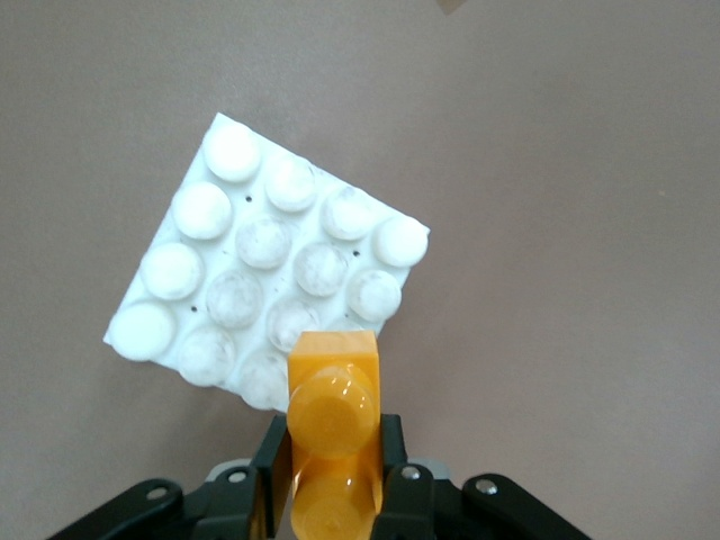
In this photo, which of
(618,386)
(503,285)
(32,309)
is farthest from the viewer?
(618,386)

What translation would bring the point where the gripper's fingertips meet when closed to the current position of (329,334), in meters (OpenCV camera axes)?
(-0.003, -0.038, 0.009)

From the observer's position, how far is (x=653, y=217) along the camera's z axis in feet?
0.96

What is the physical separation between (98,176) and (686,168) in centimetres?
36.1

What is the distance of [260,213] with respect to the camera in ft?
0.71

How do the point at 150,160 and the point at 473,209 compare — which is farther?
the point at 473,209

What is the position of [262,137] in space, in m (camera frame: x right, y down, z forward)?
(-0.051, -0.070, 0.221)

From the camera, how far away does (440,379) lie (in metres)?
0.27

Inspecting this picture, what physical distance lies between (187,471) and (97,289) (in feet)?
0.35

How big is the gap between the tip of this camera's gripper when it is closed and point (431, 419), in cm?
11.9

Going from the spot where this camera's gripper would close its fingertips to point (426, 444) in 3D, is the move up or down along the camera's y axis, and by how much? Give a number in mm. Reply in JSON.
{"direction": "down", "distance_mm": 43}

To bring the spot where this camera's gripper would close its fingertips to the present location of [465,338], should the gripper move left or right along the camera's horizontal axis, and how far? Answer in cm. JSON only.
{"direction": "right", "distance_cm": 7.3}

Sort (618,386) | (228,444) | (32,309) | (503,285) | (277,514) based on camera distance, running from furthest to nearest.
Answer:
(618,386)
(503,285)
(228,444)
(32,309)
(277,514)

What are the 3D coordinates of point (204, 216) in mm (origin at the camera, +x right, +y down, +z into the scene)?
(-74, -27, 203)

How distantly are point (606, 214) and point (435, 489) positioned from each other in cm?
23.9

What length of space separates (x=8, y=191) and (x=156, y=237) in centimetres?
6.8

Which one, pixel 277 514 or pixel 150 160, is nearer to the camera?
pixel 277 514

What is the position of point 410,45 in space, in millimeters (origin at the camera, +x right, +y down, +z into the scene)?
(26, -127, 241)

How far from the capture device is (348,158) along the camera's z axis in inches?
9.40

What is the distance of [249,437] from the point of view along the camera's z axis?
242mm

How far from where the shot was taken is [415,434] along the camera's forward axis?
0.27m

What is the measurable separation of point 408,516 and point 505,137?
0.748 ft

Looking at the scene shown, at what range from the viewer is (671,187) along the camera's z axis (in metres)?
0.29

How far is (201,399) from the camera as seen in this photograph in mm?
235

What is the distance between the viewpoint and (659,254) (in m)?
0.30

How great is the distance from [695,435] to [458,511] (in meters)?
0.32
